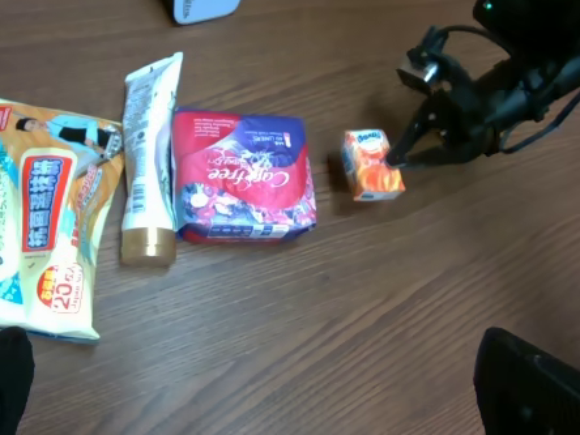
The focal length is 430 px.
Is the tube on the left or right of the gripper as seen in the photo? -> left
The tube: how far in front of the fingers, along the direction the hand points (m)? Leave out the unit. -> 0.238
